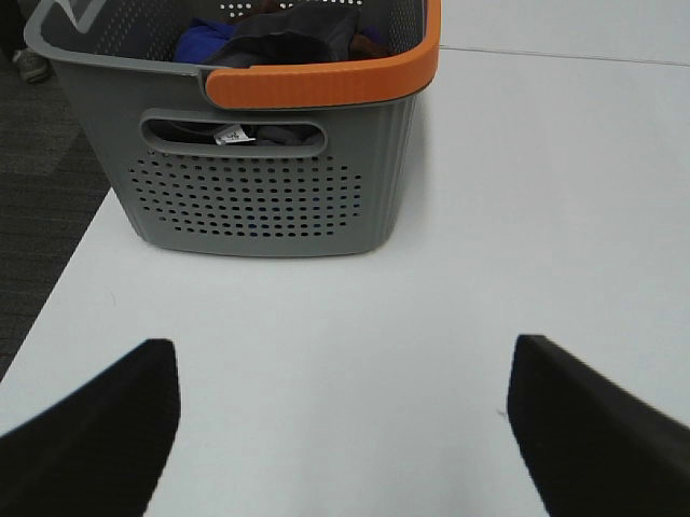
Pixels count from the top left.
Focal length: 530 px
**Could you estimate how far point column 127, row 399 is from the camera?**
94 millimeters

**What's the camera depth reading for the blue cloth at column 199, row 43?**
547 millimeters

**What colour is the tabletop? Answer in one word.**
White

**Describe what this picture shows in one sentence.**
A plastic laundry basket with fabric items inside stands near the far edge of a table, with two dark gripper fingers in the foreground.

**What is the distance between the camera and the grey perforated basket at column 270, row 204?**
400 millimeters

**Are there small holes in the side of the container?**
Yes, the side of the container has rows of small holes.

